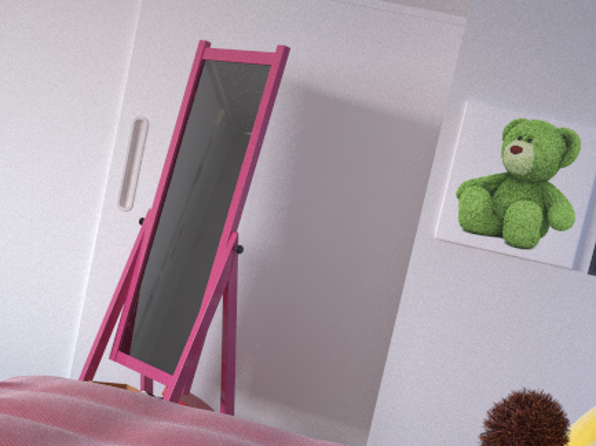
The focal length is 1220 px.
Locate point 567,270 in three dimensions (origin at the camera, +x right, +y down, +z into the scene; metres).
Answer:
(0.86, 0.15, 3.92)

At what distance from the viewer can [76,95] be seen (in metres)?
4.64

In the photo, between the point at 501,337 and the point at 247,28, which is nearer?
the point at 501,337

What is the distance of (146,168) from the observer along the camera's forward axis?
180 inches

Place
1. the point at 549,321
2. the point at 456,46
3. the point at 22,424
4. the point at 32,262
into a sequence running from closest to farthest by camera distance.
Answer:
the point at 22,424
the point at 549,321
the point at 456,46
the point at 32,262

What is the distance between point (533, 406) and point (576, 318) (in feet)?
5.64

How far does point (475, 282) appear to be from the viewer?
3.97 meters

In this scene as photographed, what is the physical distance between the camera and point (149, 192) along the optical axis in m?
4.56

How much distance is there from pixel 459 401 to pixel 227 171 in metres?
1.06

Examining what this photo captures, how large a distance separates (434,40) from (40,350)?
1849mm

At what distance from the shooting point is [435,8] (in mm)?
4353

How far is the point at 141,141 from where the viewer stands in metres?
4.58

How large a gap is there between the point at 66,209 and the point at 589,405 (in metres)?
2.05

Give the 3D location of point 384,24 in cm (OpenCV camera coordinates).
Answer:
(30, -68, 442)

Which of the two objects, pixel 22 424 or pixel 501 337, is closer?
pixel 22 424

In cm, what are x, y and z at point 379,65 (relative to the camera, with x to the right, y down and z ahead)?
(28, -54, 441)

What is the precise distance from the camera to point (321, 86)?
14.6 feet

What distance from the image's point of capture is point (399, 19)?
4.41 m

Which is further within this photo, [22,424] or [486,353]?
[486,353]

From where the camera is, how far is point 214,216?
401 centimetres

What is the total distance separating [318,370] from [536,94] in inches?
49.1

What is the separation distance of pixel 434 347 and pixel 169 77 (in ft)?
4.64

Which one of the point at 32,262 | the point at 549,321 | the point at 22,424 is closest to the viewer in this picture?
the point at 22,424
